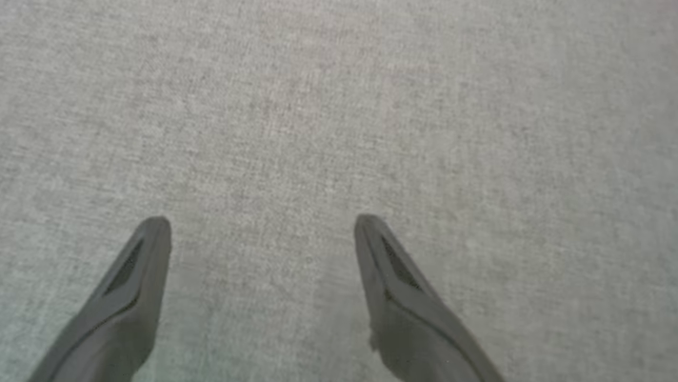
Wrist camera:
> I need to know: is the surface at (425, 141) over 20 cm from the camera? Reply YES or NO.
NO.
